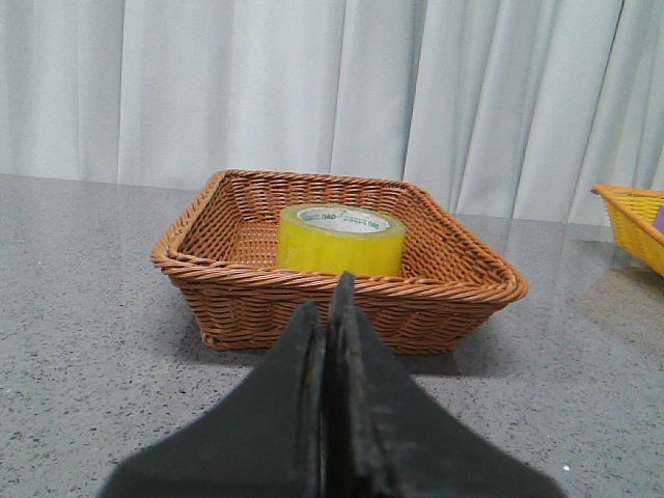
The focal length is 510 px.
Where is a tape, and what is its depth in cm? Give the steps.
Position in the image: (324, 238)
Opposite edges: (278, 234), (403, 243)
Span in pixels = √((403 − 278)² + (243 − 234)²) = 125 px
Actual span ≈ 10.5 cm
Distance = focal length × actual span ÷ span in pixels = 510 × 10.5 ÷ 125 = 42.8 cm
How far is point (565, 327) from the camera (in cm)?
43.2
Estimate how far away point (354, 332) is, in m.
0.10
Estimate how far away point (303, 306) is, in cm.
11.6
